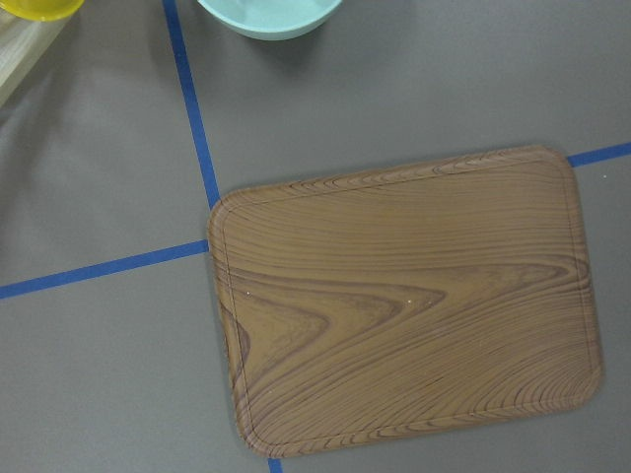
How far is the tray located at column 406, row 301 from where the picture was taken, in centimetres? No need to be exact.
37 cm
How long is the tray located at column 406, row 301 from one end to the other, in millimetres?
305 mm
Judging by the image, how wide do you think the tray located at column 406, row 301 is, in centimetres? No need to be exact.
22 cm
